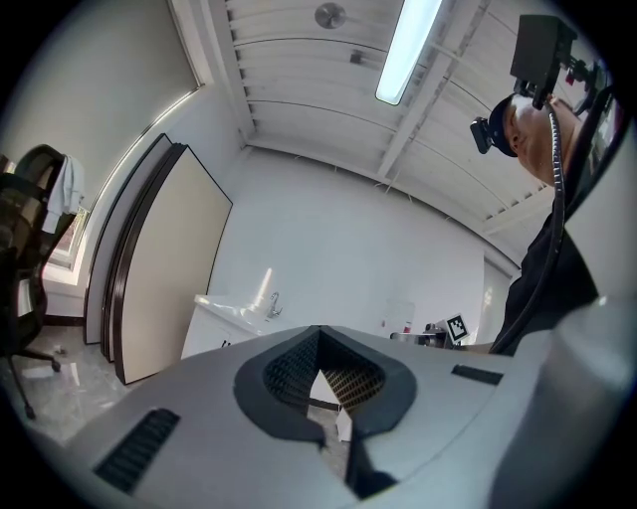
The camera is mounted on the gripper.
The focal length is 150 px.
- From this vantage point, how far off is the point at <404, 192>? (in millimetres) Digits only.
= 1771
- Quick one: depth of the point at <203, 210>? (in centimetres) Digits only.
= 121.0
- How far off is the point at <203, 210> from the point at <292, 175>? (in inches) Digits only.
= 46.5
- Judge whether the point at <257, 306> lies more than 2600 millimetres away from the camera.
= no
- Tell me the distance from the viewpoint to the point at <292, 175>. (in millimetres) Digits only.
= 1858
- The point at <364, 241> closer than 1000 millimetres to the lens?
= no
